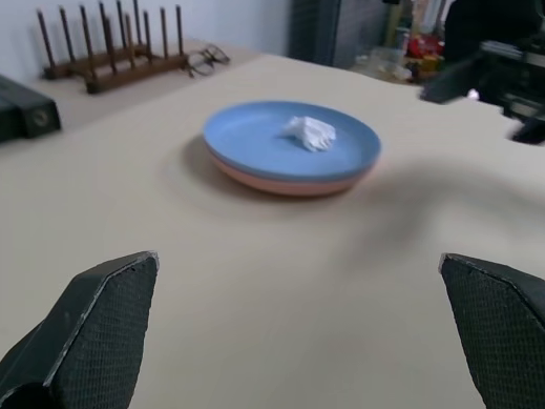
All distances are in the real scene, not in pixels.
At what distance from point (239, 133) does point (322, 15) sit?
2.531 feet

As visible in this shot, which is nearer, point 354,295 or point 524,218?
point 354,295

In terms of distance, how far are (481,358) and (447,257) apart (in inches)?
1.02

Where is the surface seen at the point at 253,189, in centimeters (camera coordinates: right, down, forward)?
(-1.8, -1.4, 40.2)

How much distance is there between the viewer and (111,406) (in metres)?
0.071

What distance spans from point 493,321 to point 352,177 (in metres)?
0.318

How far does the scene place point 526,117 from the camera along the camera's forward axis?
298 mm

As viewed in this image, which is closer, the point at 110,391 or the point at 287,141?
the point at 110,391

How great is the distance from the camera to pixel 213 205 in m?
0.375

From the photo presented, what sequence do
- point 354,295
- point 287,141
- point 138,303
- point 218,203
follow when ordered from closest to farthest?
1. point 138,303
2. point 354,295
3. point 218,203
4. point 287,141

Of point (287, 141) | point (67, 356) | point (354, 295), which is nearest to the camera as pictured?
point (67, 356)

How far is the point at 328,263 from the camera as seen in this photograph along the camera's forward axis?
1.046ft

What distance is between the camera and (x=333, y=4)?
1.098m

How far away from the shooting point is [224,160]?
1.291 ft

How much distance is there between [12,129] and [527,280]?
20.32 inches

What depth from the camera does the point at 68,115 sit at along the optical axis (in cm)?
52.9

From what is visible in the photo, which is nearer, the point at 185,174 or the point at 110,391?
the point at 110,391

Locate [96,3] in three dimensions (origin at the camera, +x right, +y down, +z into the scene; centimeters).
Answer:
(-28.2, -32.2, 66.3)

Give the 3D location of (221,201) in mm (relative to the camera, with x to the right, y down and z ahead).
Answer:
(-47, -3, 382)

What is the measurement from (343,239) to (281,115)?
0.231 meters

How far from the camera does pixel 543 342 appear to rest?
66 millimetres

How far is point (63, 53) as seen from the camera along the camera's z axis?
64.0 centimetres

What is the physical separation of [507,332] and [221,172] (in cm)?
36.6
